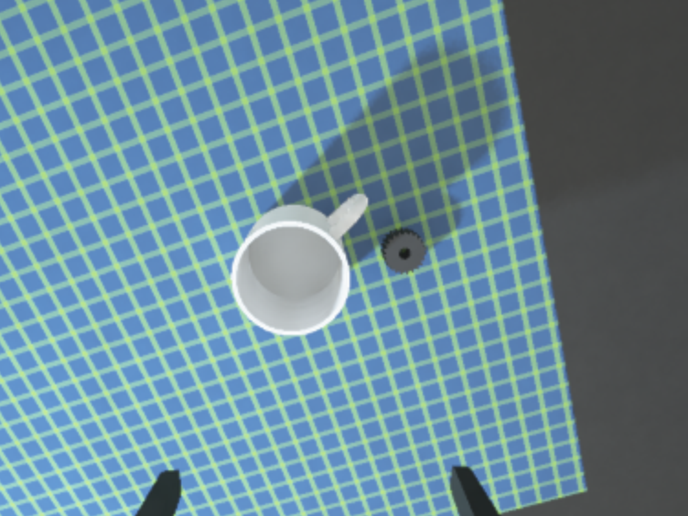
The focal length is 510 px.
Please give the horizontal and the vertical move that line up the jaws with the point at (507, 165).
Right: 6.5 inches / up: 1.4 inches
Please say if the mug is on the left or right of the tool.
Left
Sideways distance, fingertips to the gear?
Right: 3.3 inches
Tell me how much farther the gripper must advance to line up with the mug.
13.5 inches
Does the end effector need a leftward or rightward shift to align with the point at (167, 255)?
Left
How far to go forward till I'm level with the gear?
13.0 inches
